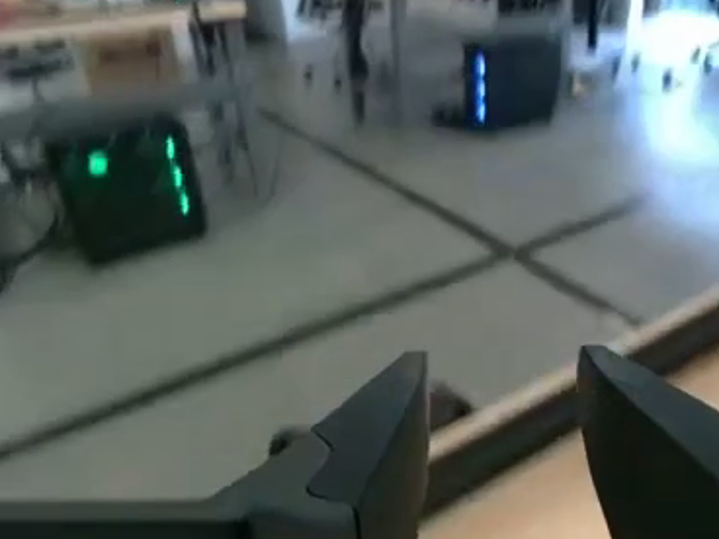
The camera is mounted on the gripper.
**Is the spot at pixel (x=698, y=26) at a shallower depth than the spot at pixel (x=120, y=86)? Answer in JSON.**
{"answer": false}

**Tell me how far into the scene the spot at pixel (x=553, y=366) sits, measured from the camera. [feet] Round it. Answer in JSON.**
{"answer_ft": 5}

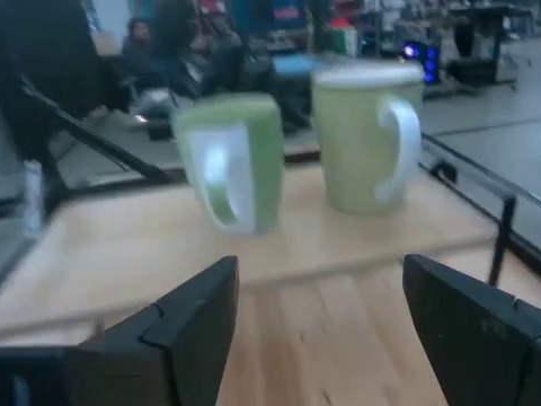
**Is the spot at pixel (x=200, y=241) at a shallower depth than the spot at pixel (x=362, y=44)? Answer in JSON.**
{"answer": true}

**Tell me how far into the scene the spot at pixel (x=479, y=64) sits, measured from the camera. [feet] Round it. Answer in JSON.**
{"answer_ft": 13}

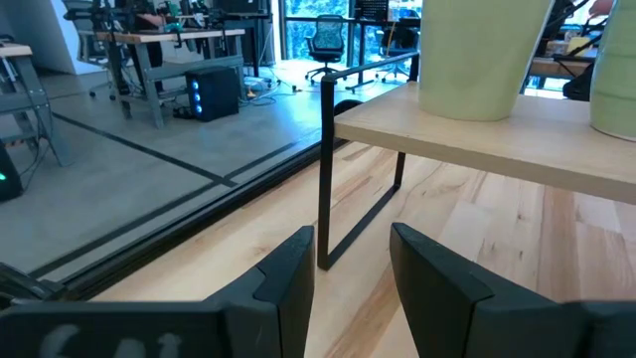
**Is the spot at pixel (x=244, y=232) at a shallower depth than the spot at pixel (x=67, y=283)? Answer in JSON.**
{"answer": false}

**Tell me how far into the scene the spot at pixel (x=119, y=69) sits, measured from the camera. [feet] Round it. Answer in JSON.**
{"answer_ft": 10}

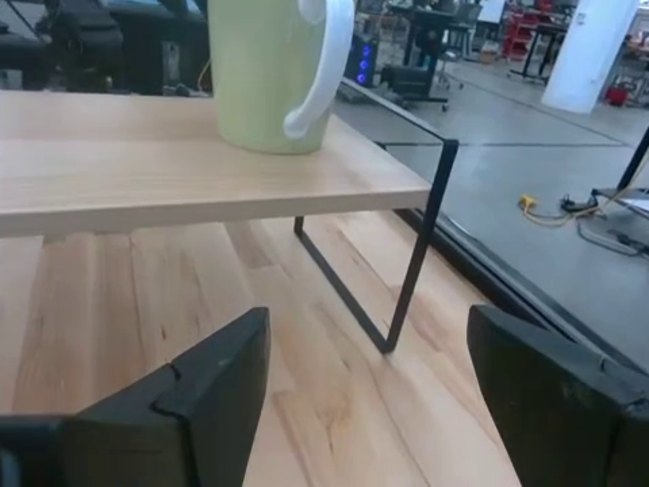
**Is the spot at pixel (x=256, y=348) at a shallower depth than the spot at pixel (x=606, y=163)? Answer in JSON.**
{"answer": true}

